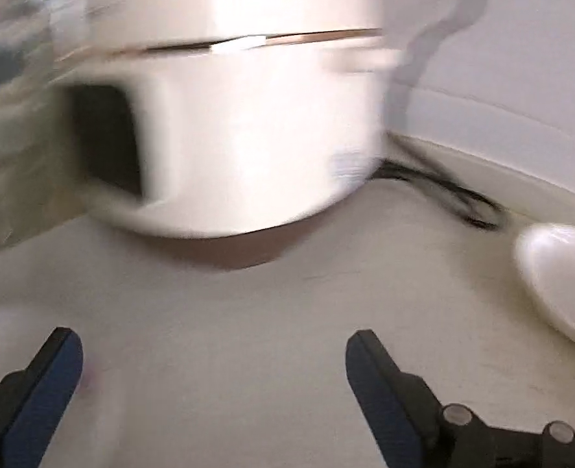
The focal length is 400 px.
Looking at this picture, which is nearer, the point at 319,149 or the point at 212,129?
the point at 212,129

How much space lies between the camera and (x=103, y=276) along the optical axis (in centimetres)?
29.2

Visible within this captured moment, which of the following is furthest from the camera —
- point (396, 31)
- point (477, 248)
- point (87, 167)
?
point (396, 31)

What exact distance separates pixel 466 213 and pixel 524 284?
4.35 inches

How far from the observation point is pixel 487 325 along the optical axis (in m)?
0.261

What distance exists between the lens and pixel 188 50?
218 millimetres

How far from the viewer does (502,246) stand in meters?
0.345

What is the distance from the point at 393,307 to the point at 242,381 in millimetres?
121

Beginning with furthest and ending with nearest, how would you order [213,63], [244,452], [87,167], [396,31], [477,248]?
[396,31] → [477,248] → [87,167] → [213,63] → [244,452]

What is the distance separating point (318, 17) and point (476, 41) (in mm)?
206

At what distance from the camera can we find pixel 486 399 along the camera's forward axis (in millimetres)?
209

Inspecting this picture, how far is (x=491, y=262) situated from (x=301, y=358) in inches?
7.88

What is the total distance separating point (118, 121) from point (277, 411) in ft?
0.676

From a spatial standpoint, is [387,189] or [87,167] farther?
[387,189]

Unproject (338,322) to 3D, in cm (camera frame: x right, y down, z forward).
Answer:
(3.5, 5.9, 26.5)

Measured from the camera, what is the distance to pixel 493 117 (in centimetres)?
36.7

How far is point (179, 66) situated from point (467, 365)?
0.259 meters

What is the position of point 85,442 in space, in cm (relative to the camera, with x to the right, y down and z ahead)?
(-10.4, 11.4, 17.3)

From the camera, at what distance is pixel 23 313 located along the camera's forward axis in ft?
0.795

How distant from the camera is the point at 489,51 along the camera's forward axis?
34.0cm

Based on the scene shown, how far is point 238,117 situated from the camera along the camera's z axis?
24.0 centimetres

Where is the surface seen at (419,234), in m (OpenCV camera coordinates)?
(0.123, 0.001, 0.357)
